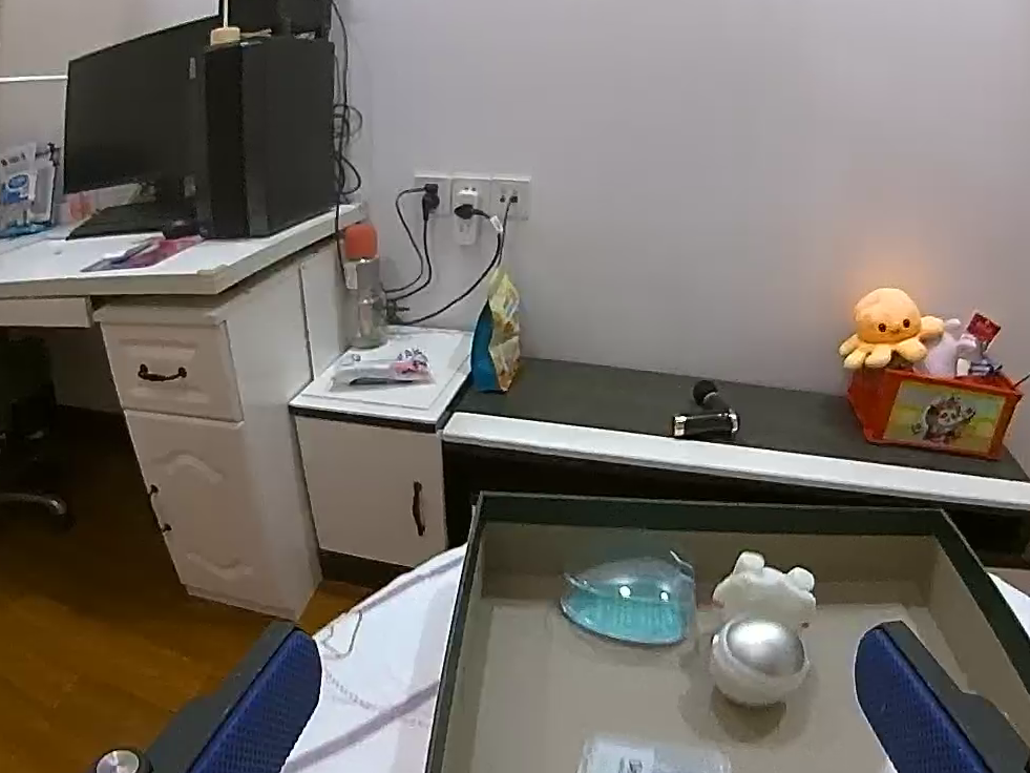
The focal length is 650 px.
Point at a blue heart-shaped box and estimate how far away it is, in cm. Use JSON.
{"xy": [627, 603], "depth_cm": 33.0}
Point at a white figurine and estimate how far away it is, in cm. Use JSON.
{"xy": [766, 587], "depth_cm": 29.7}
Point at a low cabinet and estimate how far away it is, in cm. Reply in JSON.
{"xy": [745, 443], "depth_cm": 114.6}
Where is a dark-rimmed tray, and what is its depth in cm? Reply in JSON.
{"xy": [958, 556], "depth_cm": 32.9}
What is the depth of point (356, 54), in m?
1.13
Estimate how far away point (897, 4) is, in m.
0.96
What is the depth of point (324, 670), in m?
0.29
